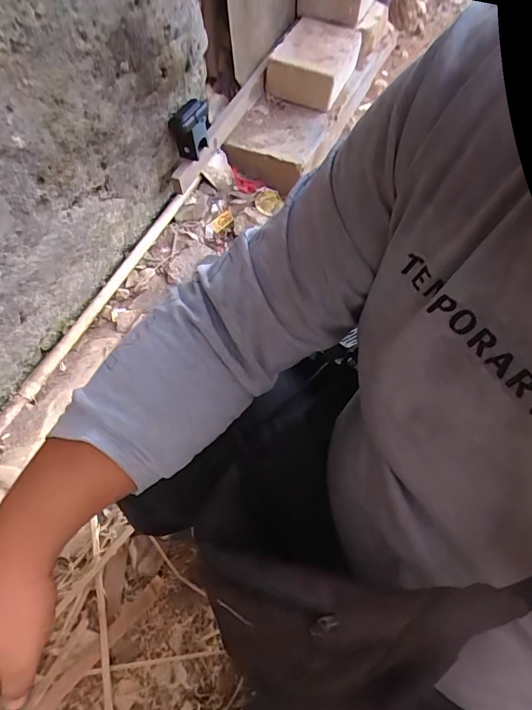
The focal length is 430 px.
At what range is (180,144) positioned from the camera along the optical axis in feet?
3.352

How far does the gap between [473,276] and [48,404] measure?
2.653 feet

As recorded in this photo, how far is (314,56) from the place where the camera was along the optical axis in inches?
49.98

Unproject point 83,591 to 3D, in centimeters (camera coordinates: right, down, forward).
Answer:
(-27.5, 35.6, 65.0)

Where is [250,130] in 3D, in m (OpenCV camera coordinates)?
(-0.043, -0.639, 1.228)

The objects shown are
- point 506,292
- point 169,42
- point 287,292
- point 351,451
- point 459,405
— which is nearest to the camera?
point 506,292

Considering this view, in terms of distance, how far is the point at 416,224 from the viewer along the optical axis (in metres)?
0.243

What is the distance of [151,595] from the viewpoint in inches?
26.38

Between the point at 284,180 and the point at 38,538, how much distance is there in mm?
1116

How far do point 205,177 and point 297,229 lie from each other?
0.973 metres

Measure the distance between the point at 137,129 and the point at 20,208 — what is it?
354mm

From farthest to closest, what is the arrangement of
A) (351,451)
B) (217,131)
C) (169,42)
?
1. (217,131)
2. (169,42)
3. (351,451)

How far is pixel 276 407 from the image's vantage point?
0.422 meters

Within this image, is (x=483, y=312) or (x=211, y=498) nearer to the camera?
(x=483, y=312)

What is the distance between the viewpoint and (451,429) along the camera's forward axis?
10.19 inches

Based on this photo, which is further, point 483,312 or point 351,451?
point 351,451

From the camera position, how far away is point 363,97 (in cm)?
151.6

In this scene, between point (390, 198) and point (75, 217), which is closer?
point (390, 198)

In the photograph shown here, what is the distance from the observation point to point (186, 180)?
1071 mm

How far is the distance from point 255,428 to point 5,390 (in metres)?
0.625

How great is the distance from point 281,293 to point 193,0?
1123 millimetres

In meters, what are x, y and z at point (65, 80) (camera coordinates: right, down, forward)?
(-0.332, -0.454, 0.712)

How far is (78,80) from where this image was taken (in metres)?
0.739
